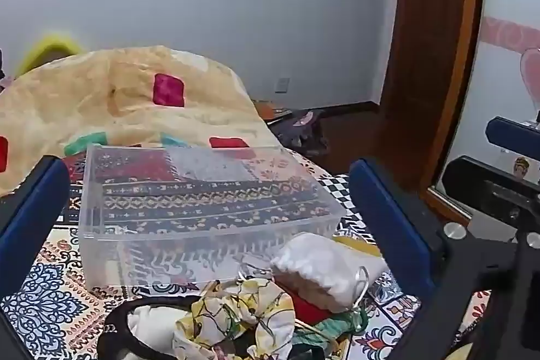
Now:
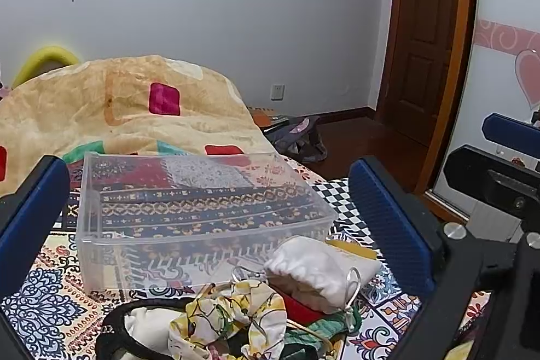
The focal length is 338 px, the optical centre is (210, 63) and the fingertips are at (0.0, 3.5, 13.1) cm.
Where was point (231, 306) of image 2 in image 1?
[238, 305]
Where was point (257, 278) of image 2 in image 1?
[263, 276]
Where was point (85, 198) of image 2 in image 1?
[88, 191]
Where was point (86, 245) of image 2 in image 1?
[88, 240]
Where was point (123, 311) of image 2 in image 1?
[126, 309]
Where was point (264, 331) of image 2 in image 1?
[272, 332]
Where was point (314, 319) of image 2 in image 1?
[320, 318]
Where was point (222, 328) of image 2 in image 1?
[229, 329]
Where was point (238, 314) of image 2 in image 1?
[245, 314]
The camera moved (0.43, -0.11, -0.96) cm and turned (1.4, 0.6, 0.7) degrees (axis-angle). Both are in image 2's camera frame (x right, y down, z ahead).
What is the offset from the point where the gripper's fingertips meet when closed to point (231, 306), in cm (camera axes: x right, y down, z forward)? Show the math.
In image 1: (238, 305)
Lens distortion: noticeable, but triangulation still works here
With the camera's turn undone = (238, 305) rotated by (-1.4, -0.6, -0.7) degrees = (238, 317)
Parallax in y = 317 - 306 = 11 px
Pixels from centre = 317 - 63 = 254 px
Depth = (focal length × move down - pixels from centre × move ahead) / parallax = (338 × (-0.11) - 254 × (-0.96)) / 11 = (-37.18 - (-243.84)) / 11 = 206.66 / 11 = 18.8 cm
Right of the camera ≈ 1.4 cm
Down from the camera ≈ 16.7 cm
From the fingertips = (right, down, depth) - fingertips = (1.4, 16.7, 18.8) - (0.0, 3.5, 13.1) = (1.4, 13.2, 5.7) cm
Between the fingers? no
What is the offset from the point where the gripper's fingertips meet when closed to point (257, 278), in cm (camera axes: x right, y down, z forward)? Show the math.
In image 1: (263, 276)
Lens distortion: too large to triangulate
Estimated depth ≈ 29.8 cm
Right of the camera ≈ 4.9 cm
Down from the camera ≈ 22.5 cm
From the fingertips = (right, down, depth) - fingertips = (4.9, 22.5, 29.8) - (0.0, 3.5, 13.1) = (4.9, 19.0, 16.7) cm
Between the fingers? no
